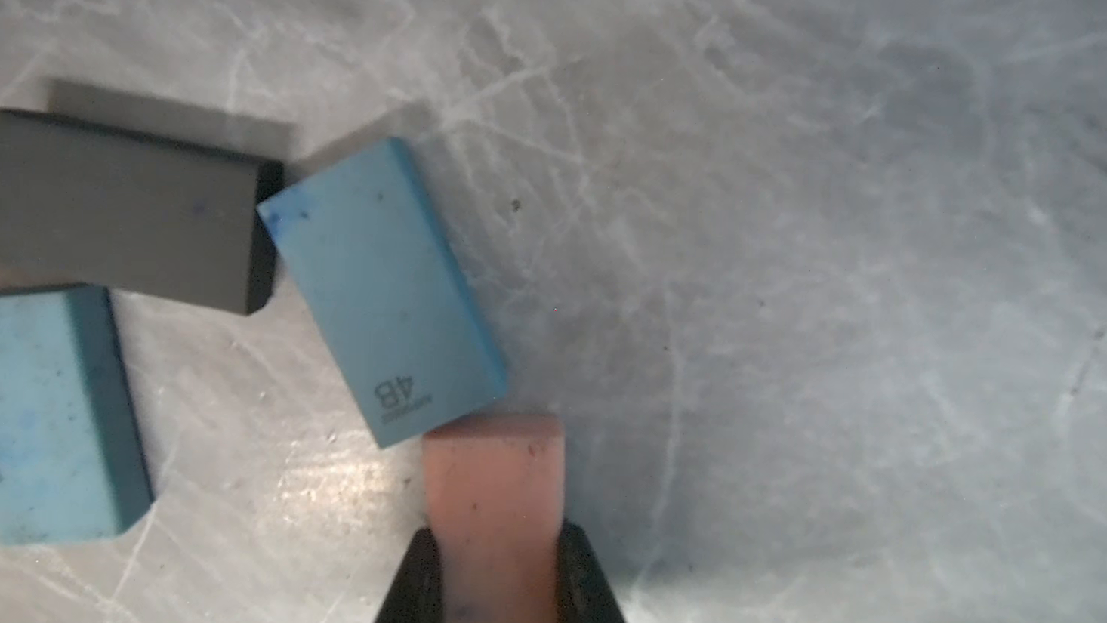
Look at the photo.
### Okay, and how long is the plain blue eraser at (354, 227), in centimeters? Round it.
I make the plain blue eraser at (354, 227) about 4 centimeters.

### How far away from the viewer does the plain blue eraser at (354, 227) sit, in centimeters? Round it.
It's roughly 8 centimeters from the lens.

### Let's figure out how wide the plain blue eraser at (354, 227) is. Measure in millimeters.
I'd estimate 25 millimeters.

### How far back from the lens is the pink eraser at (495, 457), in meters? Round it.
0.09 meters, roughly.

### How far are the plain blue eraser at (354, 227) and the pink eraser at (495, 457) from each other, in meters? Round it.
~0.04 meters

